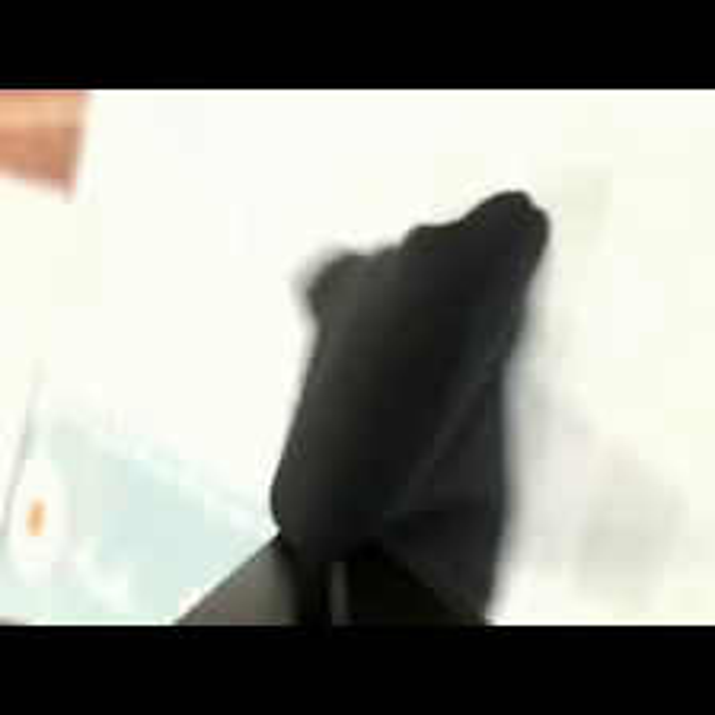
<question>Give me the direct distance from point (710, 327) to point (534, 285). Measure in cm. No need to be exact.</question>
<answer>~9 cm</answer>
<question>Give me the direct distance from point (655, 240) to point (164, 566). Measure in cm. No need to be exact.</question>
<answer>~45 cm</answer>
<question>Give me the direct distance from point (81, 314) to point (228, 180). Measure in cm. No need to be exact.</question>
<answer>~26 cm</answer>
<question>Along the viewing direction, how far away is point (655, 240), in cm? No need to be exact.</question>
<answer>It's about 35 cm away.</answer>
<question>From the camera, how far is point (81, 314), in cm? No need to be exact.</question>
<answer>Its depth is about 78 cm.</answer>
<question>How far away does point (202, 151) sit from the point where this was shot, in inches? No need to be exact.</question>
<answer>It's 25 in away.</answer>
